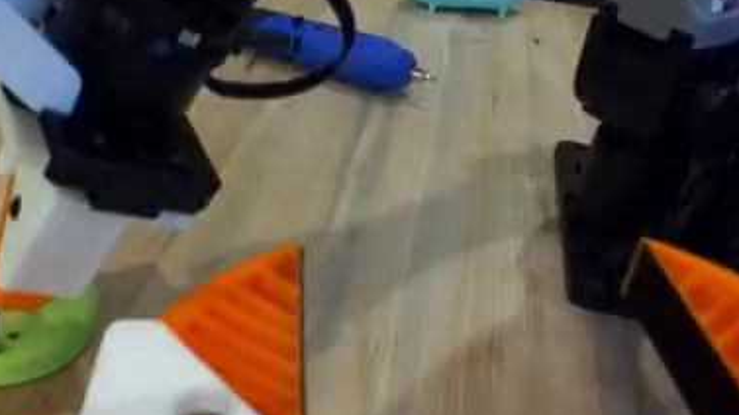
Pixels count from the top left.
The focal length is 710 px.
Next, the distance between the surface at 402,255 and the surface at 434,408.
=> Approximately 123 millimetres.
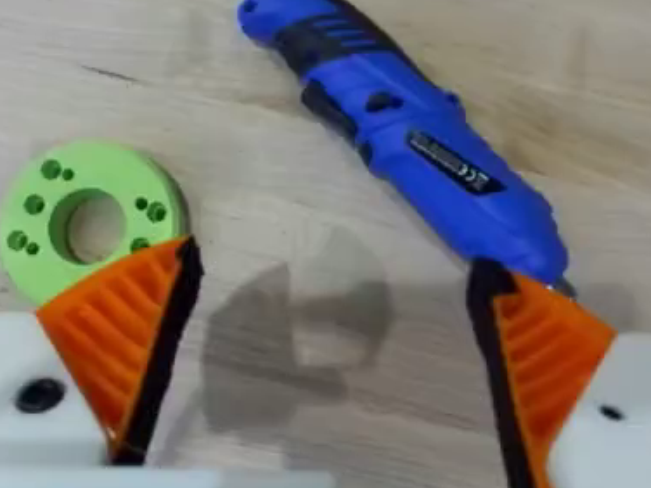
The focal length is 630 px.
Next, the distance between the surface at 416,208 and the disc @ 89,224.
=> Approximately 166 millimetres.
